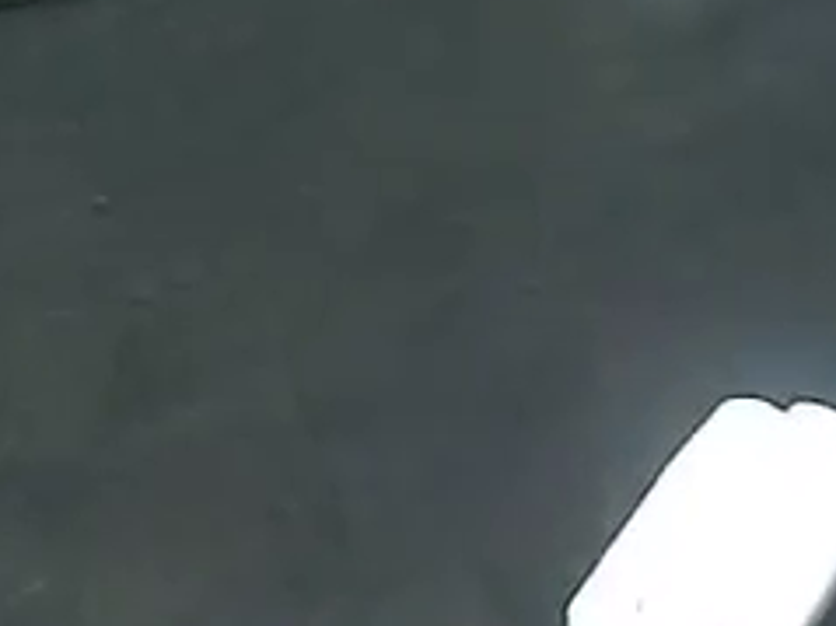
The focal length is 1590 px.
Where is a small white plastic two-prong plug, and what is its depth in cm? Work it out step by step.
Position in the image: (701, 603)
Edge pixels: (641, 502), (819, 612)
Size in the image = √((819 − 641)² + (612 − 502)²) = 209 px
Real size ≈ 3.1 cm
Depth = focal length × real size ÷ size in the image = 1590 × 3.1 ÷ 209 = 23.6 cm
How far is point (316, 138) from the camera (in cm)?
29.2
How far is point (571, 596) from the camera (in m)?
0.255
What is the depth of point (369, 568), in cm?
25.5
